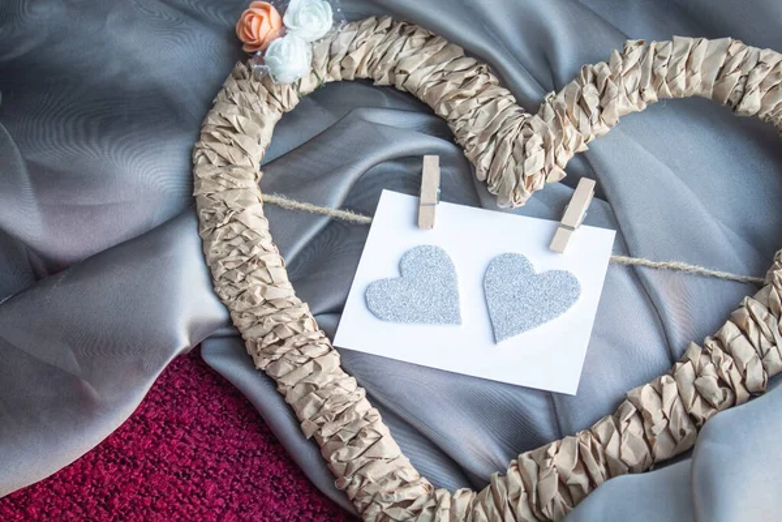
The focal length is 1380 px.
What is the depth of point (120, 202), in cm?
65.4
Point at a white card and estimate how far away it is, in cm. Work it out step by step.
Pixel: (472, 259)
Edge pixels: (357, 277), (594, 313)
Size in pixels = sqrt((594 - 357)^2 + (313 - 277)^2) = 240 px
Actual size: about 10.8 cm
Depth = focal length * actual size / size in pixels = 1380 * 10.8 / 240 = 62.1 cm
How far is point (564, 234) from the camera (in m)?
0.621
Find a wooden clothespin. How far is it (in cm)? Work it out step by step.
Pixel: (574, 214)
Edge pixels: (555, 251), (589, 179)
Size in pixels = sqrt((589 - 555)^2 + (251 - 179)^2) = 80 px
Actual size: about 3.6 cm
Depth = focal length * actual size / size in pixels = 1380 * 3.6 / 80 = 62.1 cm
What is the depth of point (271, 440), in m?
0.621
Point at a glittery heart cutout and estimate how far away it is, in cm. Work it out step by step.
Pixel: (525, 295)
Edge pixels: (486, 298), (580, 290)
Size in pixels = sqrt((580 - 486)^2 + (298 - 290)^2) = 94 px
Actual size: about 4.2 cm
Depth = focal length * actual size / size in pixels = 1380 * 4.2 / 94 = 61.7 cm
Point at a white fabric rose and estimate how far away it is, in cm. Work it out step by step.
Pixel: (288, 59)
Edge pixels: (271, 76), (306, 42)
Size in pixels = sqrt((306 - 271)^2 + (76 - 42)^2) = 49 px
Actual size: about 2.3 cm
Depth = focal length * actual size / size in pixels = 1380 * 2.3 / 49 = 64.8 cm
